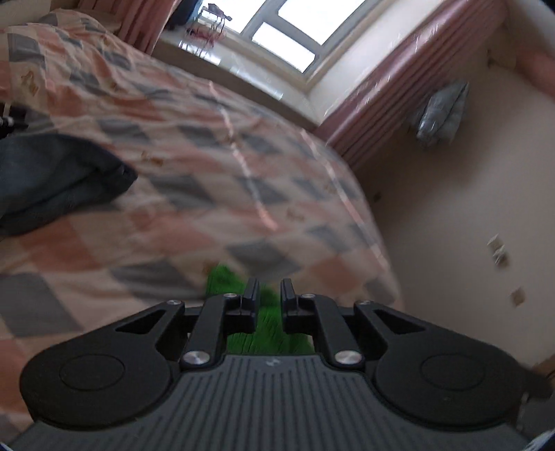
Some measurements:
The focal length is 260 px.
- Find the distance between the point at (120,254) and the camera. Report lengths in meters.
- 0.417 meters.
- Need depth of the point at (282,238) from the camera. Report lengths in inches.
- 28.4 inches.
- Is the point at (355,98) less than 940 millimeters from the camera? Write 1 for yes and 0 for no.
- 0
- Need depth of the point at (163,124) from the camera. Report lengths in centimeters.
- 67.8 centimeters.
